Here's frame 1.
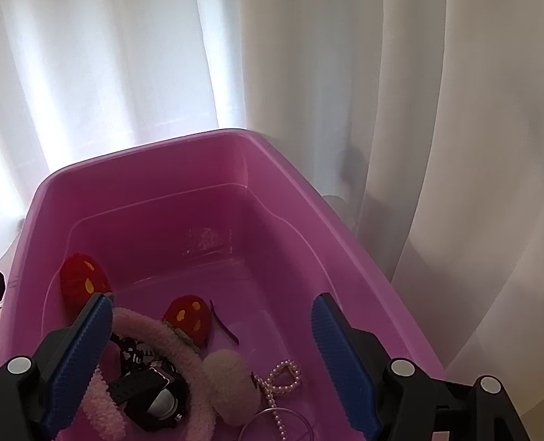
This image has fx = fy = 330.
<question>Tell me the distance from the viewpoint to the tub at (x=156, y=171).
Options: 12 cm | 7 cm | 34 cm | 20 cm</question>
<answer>34 cm</answer>
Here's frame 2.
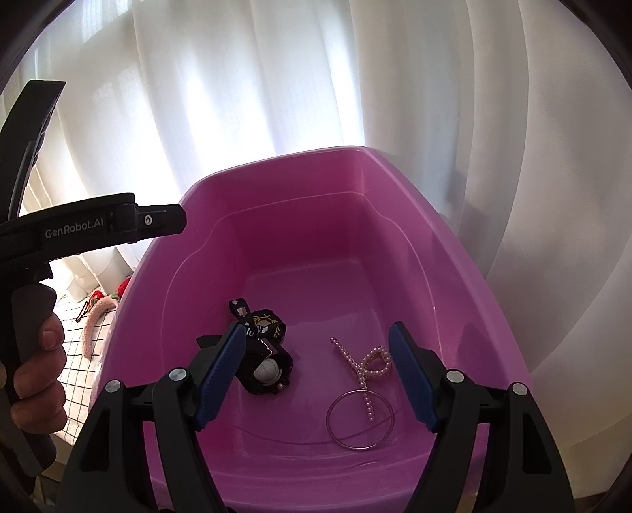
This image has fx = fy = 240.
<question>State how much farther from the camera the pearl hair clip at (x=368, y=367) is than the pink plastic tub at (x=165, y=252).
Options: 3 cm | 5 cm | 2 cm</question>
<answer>5 cm</answer>
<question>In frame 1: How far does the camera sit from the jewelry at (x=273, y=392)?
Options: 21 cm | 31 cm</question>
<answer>31 cm</answer>
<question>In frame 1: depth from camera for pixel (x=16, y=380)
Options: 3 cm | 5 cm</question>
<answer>5 cm</answer>
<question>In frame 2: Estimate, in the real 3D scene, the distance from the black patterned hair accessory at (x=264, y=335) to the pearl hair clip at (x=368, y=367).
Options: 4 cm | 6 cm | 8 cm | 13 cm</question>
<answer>13 cm</answer>
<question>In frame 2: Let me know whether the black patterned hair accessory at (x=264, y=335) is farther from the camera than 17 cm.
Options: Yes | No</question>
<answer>Yes</answer>
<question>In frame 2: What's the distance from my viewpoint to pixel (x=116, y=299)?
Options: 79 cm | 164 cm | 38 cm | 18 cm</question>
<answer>38 cm</answer>
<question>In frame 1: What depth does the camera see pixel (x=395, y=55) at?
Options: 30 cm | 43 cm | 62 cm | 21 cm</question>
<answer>21 cm</answer>
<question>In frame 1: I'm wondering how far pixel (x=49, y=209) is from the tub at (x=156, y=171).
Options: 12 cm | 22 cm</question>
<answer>12 cm</answer>
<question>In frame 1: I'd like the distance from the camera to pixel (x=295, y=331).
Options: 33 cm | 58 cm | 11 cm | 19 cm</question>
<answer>33 cm</answer>
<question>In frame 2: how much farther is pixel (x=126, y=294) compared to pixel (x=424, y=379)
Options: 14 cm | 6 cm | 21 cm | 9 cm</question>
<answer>9 cm</answer>
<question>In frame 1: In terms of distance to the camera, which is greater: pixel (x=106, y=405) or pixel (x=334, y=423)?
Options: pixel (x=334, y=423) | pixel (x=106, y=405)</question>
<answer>pixel (x=334, y=423)</answer>
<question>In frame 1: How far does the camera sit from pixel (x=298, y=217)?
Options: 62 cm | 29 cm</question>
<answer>29 cm</answer>
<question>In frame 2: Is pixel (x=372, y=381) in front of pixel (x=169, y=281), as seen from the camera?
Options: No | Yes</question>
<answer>No</answer>
